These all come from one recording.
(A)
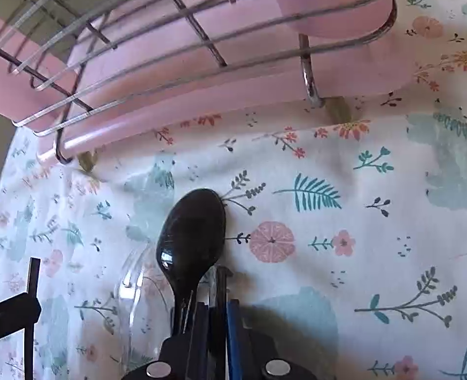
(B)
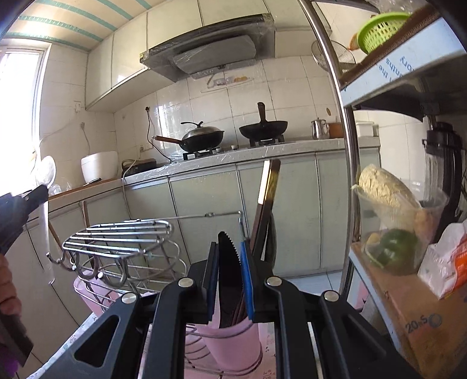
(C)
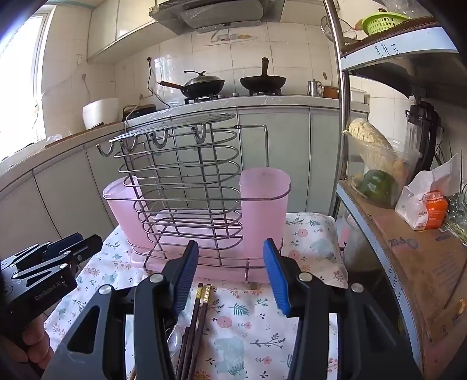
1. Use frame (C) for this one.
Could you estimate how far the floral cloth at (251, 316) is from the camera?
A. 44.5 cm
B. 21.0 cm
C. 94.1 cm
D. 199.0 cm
B
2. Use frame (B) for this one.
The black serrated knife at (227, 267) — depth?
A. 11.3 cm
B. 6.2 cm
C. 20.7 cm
A
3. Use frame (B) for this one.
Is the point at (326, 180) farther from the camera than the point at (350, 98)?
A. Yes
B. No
A
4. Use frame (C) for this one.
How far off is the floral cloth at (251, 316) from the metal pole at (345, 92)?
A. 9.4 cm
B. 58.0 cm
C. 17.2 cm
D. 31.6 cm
B
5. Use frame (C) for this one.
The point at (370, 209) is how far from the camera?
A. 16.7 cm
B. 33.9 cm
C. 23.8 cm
B
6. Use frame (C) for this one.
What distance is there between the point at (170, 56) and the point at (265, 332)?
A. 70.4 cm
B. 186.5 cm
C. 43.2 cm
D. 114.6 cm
B
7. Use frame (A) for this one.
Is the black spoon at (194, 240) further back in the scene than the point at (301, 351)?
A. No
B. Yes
B
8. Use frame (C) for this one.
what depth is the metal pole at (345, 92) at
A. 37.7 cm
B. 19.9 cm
A
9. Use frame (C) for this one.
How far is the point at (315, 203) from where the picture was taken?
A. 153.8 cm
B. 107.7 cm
B
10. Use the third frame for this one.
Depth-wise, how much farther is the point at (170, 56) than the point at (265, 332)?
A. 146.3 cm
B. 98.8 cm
B
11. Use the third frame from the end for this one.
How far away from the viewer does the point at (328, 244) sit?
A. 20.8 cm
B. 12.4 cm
B
